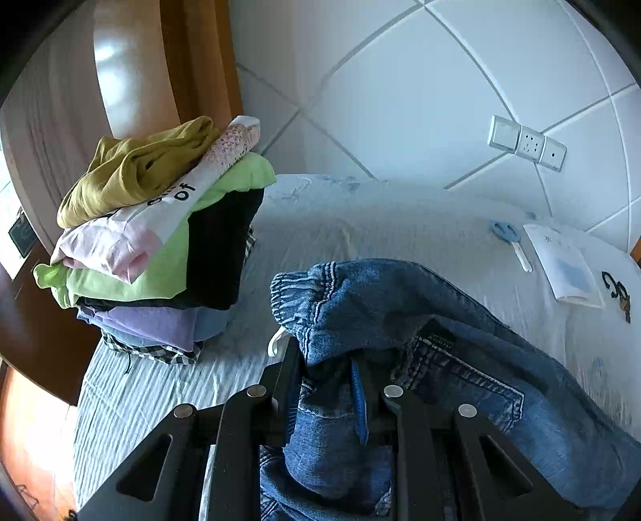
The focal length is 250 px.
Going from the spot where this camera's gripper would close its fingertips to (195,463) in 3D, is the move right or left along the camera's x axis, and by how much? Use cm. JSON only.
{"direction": "left", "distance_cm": 3.4}

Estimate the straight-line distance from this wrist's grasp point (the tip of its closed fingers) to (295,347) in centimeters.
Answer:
3.9

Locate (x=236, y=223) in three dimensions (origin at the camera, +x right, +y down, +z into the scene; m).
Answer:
(-0.085, -0.055, 0.227)

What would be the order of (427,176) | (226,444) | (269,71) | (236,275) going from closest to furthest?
1. (226,444)
2. (236,275)
3. (269,71)
4. (427,176)

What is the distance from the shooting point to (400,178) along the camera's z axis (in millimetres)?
601

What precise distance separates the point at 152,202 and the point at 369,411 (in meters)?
0.194

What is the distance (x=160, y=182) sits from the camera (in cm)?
16.3

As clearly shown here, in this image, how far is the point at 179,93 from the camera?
1.299ft

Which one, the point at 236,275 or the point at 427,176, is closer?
the point at 236,275

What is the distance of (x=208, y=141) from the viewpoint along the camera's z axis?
8.02 inches

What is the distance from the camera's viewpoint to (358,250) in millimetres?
350

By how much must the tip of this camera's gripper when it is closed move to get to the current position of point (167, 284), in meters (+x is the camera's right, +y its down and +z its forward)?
(-0.130, -0.030, 0.046)

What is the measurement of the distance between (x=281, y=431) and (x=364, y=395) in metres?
0.028

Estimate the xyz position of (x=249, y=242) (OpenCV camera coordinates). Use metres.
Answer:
(-0.114, -0.057, 0.365)

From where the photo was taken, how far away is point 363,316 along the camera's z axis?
0.106 meters

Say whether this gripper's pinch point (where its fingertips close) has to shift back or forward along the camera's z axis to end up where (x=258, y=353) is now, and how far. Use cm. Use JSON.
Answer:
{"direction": "forward", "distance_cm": 12.5}

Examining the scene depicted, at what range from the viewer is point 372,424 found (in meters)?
0.061

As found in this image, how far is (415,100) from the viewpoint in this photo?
0.435 m

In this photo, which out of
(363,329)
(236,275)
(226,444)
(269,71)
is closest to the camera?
(226,444)

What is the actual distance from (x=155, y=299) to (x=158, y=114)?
0.555 m

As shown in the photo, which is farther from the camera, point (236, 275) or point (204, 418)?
point (236, 275)

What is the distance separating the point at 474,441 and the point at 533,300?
34.6 centimetres

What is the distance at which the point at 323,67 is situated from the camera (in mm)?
420

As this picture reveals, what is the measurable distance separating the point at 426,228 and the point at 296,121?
0.432 m

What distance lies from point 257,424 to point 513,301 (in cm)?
35.0

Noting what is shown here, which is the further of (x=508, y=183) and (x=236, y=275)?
(x=508, y=183)

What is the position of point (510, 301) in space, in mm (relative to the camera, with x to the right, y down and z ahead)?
(256, 31, 270)
